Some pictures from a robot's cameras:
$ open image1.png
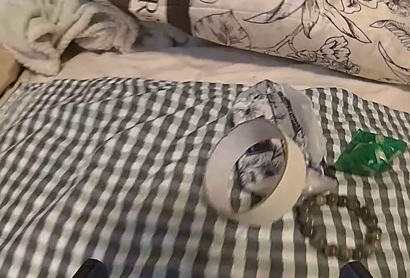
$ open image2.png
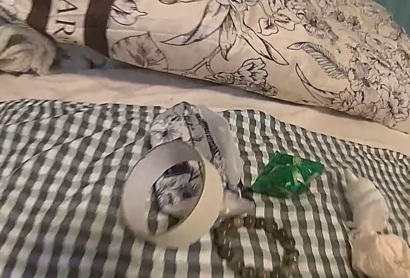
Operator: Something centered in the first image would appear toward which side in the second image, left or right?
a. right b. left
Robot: b
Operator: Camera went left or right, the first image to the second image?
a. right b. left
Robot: a
